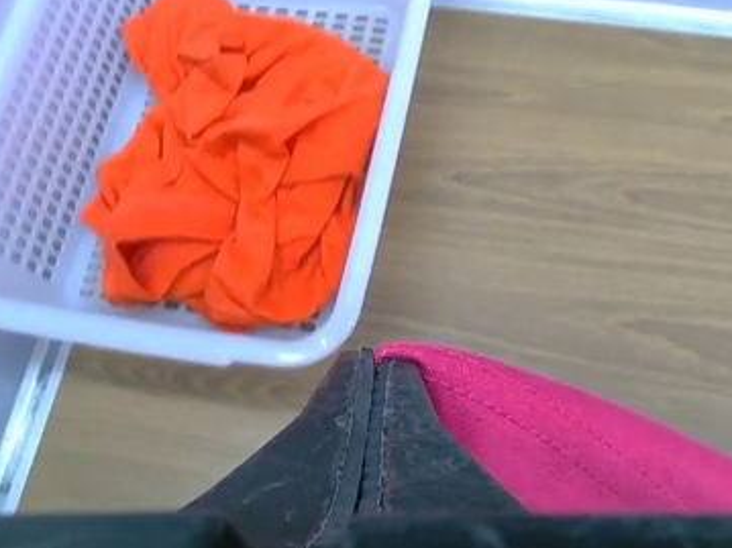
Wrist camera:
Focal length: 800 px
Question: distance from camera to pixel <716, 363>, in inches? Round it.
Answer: About 19 inches.

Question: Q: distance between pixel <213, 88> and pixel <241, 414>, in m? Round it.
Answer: About 0.22 metres.

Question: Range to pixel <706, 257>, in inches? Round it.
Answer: About 20 inches.

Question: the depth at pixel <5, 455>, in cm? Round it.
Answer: About 55 centimetres.

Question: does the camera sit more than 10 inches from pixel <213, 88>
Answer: Yes.

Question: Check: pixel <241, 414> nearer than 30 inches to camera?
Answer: Yes.

